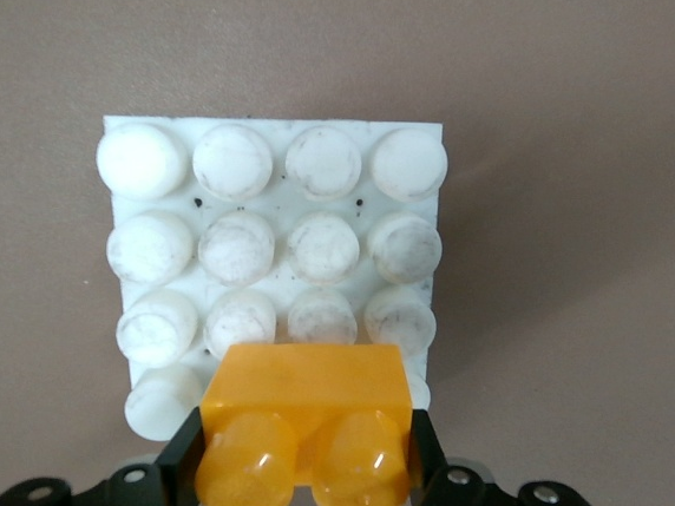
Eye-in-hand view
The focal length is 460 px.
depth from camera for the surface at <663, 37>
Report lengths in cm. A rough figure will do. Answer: 19cm.
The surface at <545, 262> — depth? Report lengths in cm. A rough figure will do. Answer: 21cm.
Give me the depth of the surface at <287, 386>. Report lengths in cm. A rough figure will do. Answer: 14cm.
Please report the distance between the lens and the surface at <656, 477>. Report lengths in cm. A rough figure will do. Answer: 24cm.
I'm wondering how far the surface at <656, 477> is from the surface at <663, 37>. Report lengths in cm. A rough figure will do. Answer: 22cm.
